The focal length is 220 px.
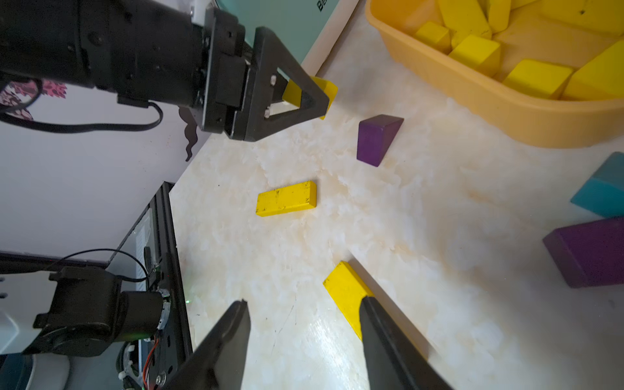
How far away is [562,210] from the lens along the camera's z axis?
0.149m

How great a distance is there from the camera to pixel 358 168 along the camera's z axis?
0.250 metres

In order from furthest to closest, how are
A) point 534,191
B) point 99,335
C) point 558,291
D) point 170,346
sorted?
point 170,346
point 99,335
point 534,191
point 558,291

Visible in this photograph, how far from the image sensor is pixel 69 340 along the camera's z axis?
0.248 metres

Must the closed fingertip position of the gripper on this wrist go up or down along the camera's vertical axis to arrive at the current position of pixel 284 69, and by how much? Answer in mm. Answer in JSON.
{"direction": "up", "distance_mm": 126}

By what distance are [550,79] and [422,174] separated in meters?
0.100

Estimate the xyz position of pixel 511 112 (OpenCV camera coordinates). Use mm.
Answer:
(138, -46, 145)

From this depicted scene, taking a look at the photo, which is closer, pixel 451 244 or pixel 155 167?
pixel 451 244

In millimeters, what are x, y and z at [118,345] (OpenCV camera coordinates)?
(-351, 280, 414)

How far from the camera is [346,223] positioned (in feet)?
0.776

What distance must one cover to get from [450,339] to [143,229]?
619 mm

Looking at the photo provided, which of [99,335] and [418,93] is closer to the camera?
[418,93]

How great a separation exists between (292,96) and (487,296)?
0.206 meters

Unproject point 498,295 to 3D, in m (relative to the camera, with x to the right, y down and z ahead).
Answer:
(0.136, 0.070, 0.152)

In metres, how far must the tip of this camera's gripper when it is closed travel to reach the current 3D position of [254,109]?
0.116

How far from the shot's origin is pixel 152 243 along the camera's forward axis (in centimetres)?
48.2

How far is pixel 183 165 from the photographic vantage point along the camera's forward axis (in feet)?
1.888

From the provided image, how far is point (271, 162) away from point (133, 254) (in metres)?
0.433

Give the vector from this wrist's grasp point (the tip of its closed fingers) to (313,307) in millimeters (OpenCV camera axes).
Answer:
(9, 65, 131)

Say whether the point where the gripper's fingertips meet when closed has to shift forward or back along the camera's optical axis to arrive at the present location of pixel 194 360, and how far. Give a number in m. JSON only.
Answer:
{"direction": "back", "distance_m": 0.032}

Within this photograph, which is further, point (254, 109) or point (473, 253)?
point (473, 253)

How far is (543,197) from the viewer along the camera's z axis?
0.513 ft

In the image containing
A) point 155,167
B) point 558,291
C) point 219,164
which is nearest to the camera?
point 558,291

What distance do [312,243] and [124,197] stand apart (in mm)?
544

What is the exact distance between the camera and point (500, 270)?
0.156 meters

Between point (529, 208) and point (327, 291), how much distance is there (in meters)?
0.176

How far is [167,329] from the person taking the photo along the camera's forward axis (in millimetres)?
334
